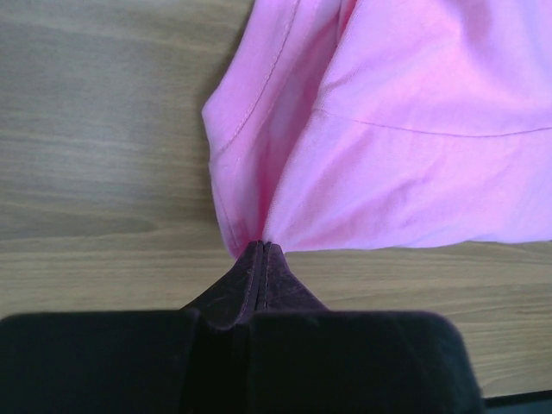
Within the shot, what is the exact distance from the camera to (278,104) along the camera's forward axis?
0.146 metres

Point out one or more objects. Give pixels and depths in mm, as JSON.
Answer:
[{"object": "pink t-shirt", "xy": [414, 129], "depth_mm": 164}]

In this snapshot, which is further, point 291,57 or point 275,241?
point 275,241

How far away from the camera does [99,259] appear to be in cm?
16.4

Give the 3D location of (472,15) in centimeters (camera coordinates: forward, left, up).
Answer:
(14.6, -8.5, 8.5)

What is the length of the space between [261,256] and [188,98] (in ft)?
0.239

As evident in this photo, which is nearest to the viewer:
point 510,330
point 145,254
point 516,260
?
point 145,254

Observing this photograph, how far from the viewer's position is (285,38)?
0.135 metres

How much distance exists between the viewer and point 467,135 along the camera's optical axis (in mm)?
174

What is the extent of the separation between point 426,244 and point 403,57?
10.6 centimetres

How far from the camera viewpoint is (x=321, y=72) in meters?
0.141

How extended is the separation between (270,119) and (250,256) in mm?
63

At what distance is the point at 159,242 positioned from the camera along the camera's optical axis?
16.7cm

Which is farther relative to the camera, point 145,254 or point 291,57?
point 145,254

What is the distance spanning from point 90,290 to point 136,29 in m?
0.125

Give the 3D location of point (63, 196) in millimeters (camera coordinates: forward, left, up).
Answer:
(146, 94, 7)

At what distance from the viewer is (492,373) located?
0.305 m

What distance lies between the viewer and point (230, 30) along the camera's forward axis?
0.433 ft
